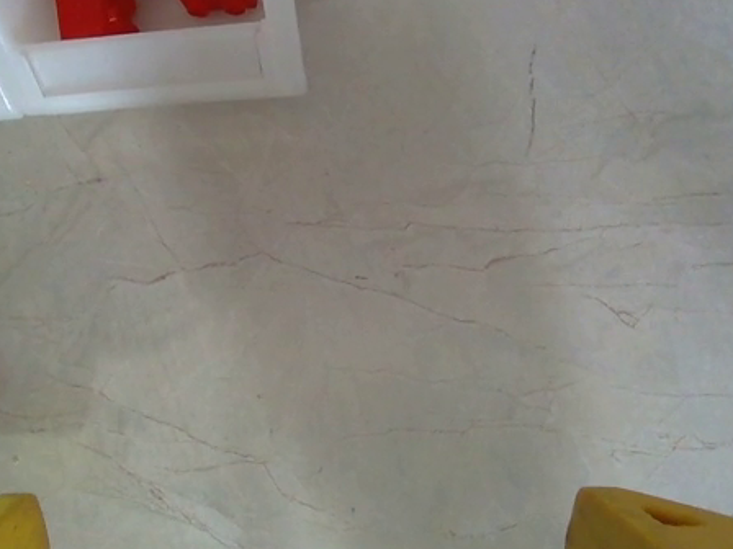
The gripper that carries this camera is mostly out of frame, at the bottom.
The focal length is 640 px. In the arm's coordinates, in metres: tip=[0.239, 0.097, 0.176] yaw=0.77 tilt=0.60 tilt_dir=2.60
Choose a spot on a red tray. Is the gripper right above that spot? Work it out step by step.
Red tray: pixel (156, 67)
Spot straight below the gripper: (375, 421)
Gap right in the image ~ -0.077 m
Gap up in the image ~ 0.135 m
Image right, in the arm's axes = (cos(yaw), sin(yaw)) = (cos(0.77), sin(0.77)) = (0.718, 0.696)
Image up, in the arm's axes = (-sin(yaw), cos(yaw)) = (-0.696, 0.718)
Move = gap right * image right + gap up * image up = -0.077 * (0.718, 0.696) + 0.135 * (-0.696, 0.718) = (-0.149, 0.043) m
Goal = tip + move = (0.239, 0.097) + (-0.149, 0.043) = (0.090, 0.140) m
Distance to move = sqrt((-0.149)**2 + 0.043**2) = 0.155 m
Lined up (within 0.02 m)? 0.155 >= 0.02, so no
